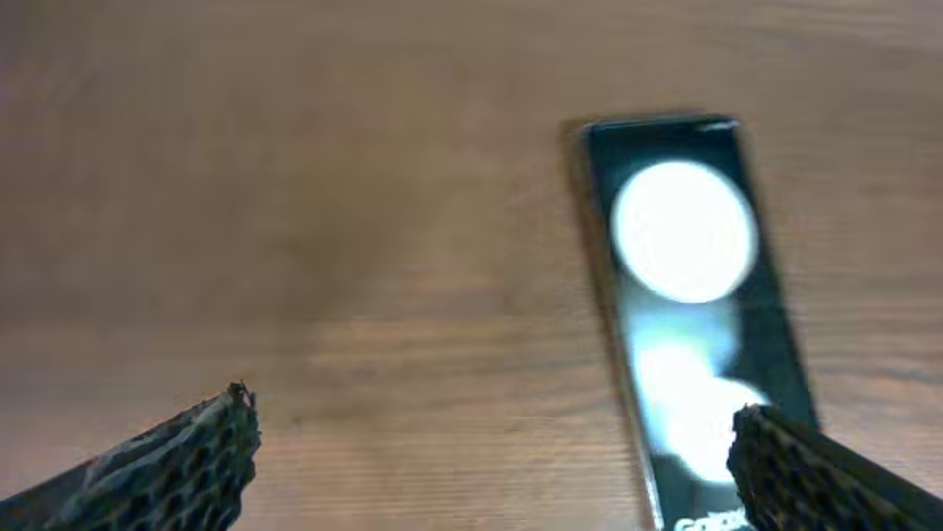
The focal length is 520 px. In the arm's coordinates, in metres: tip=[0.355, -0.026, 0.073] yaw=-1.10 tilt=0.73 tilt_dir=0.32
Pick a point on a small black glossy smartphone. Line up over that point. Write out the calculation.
Small black glossy smartphone: pixel (691, 303)
Spot straight below the gripper: (466, 410)
Gap right in the picture ≈ 0.084 m
Gap up in the picture ≈ 0.040 m
Picture right, in the arm's axes = (cos(yaw), sin(yaw)) = (cos(-1.10), sin(-1.10)) = (0.454, -0.891)
Picture up, in the arm's axes = (-sin(yaw), cos(yaw)) = (0.891, 0.454)
Move = gap right × picture right + gap up × picture up = 0.084 × (0.454, -0.891) + 0.040 × (0.891, 0.454) = (0.074, -0.057) m
New position = tip + move = (0.355, -0.026) + (0.074, -0.057) = (0.429, -0.083) m
Length of the move = √(0.074² + (-0.057)²) = 0.093 m
Lined up before moving (within 0.02 m)? 0.093 ≥ 0.02, so no
